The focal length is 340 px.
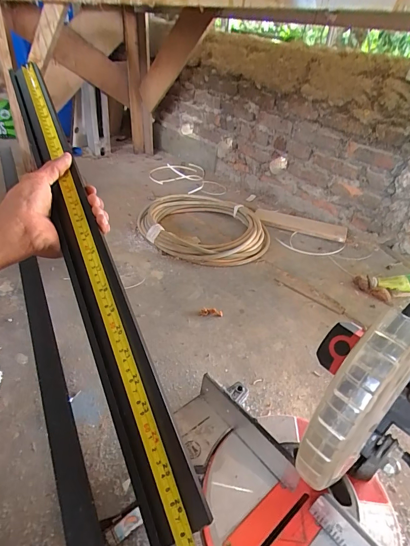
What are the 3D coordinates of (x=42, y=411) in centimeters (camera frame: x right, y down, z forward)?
(-30.0, 25.5, 62.4)

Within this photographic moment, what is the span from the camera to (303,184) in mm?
1325

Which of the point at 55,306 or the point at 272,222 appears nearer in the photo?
the point at 55,306

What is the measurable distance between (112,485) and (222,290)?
541 millimetres

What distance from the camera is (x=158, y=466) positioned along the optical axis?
10.65 inches

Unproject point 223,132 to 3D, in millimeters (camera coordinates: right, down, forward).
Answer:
(82, -609, 1470)

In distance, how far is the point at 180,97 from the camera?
1.585 m

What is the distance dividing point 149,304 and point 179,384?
0.825 feet

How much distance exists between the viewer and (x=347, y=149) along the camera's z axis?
3.810 ft

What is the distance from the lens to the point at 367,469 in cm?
48.7

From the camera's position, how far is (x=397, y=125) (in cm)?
104.5

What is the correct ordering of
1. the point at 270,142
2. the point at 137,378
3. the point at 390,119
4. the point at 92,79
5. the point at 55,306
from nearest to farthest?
the point at 137,378
the point at 55,306
the point at 390,119
the point at 270,142
the point at 92,79

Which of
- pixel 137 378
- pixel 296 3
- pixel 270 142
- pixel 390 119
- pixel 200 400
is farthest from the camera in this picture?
pixel 270 142

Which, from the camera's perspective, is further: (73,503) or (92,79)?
(92,79)

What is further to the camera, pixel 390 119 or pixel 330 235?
pixel 330 235

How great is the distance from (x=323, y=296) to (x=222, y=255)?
12.46 inches

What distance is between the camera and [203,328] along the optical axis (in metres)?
0.833

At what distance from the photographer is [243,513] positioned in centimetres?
46.9

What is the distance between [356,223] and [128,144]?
130.9cm

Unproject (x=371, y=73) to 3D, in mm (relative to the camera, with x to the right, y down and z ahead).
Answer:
(516, -621, 1051)

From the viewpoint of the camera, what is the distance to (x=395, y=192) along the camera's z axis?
111.1 centimetres

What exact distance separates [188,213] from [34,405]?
864 millimetres

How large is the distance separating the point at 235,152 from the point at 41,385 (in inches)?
47.78
